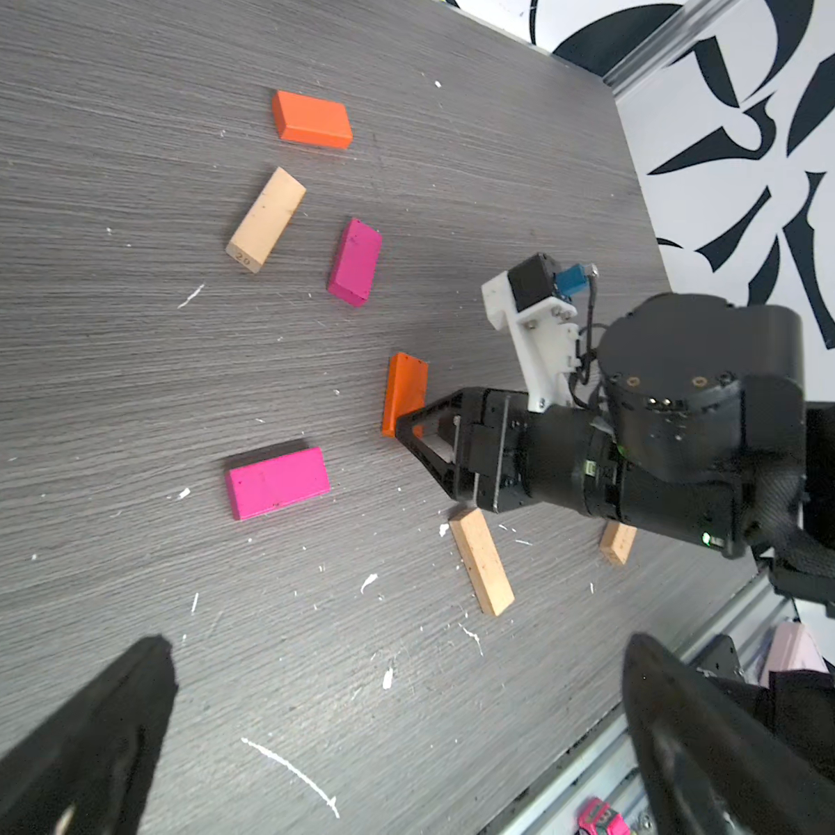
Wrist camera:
What distance is the tan bar @ [479, 561] from the robot's fingertips (centimetres)? Round it. Write numbers in words.
Twenty-eight centimetres.
